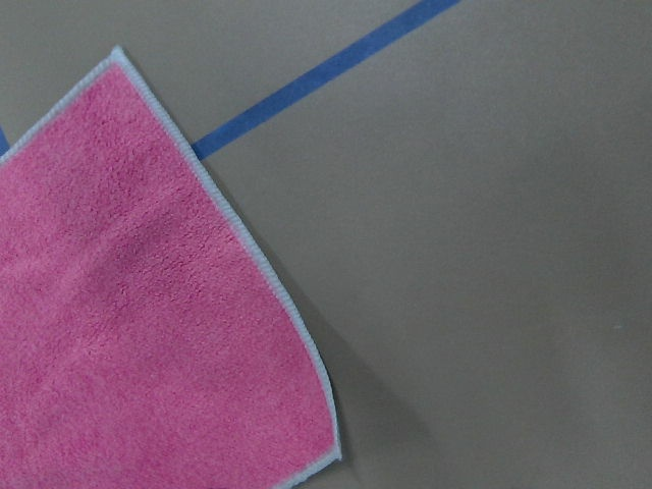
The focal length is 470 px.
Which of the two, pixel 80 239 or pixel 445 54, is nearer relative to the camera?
pixel 445 54

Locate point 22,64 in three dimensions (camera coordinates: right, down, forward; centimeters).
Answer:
(-17.6, -10.3, 27.1)

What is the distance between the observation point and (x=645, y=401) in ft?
0.641

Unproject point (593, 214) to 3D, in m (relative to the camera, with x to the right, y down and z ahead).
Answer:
(0.114, -0.012, 0.200)

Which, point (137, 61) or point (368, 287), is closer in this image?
point (368, 287)

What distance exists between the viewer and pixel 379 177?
22.1 cm

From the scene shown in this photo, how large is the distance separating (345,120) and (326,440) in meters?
0.155

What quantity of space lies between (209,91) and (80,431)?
19.8 cm

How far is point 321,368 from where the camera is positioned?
0.228 m

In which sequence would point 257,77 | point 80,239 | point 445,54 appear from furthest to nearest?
1. point 80,239
2. point 257,77
3. point 445,54

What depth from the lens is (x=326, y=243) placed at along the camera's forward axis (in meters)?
0.228

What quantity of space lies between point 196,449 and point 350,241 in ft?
0.439

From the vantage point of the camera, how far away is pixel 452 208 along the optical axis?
0.214 metres

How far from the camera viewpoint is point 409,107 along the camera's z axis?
218mm

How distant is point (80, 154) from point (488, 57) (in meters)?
0.215

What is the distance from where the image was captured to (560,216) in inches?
7.99

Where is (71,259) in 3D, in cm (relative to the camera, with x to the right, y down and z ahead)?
(-14.1, 0.9, 26.0)

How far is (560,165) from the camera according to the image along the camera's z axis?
0.665 feet

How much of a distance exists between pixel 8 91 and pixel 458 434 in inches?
12.14

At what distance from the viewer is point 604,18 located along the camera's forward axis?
198 millimetres

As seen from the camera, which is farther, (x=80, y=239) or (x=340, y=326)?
(x=80, y=239)

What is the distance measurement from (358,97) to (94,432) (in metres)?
0.226

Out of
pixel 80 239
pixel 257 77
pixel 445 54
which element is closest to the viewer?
pixel 445 54
